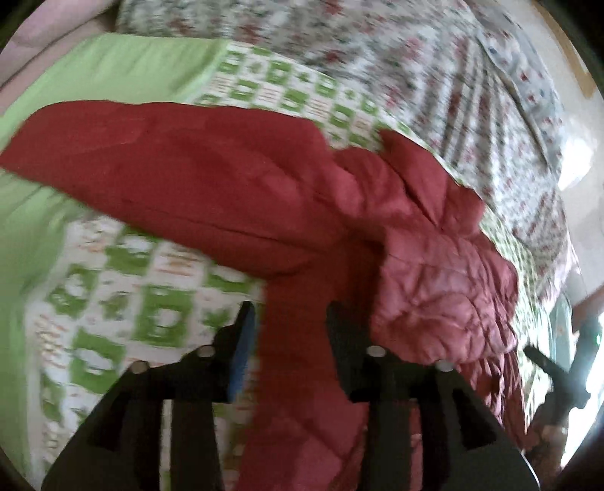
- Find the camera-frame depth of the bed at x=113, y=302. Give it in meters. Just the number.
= 0.127
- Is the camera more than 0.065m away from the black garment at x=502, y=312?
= No black garment in view
